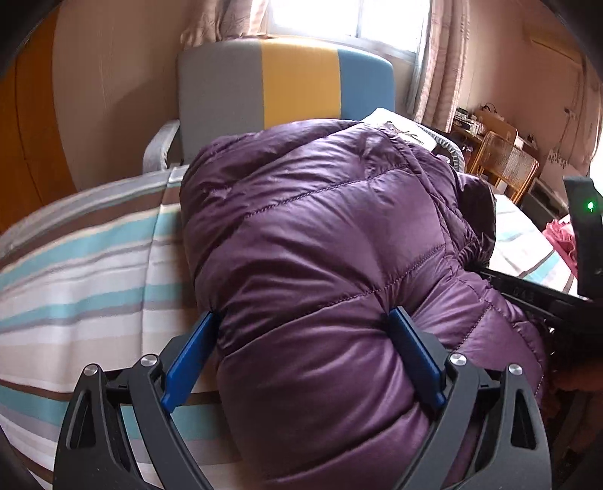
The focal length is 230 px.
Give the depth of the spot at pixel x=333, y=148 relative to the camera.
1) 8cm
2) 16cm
2)
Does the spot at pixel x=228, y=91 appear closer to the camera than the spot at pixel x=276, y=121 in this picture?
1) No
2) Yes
2)
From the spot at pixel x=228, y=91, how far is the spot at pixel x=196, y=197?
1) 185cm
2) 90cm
2)
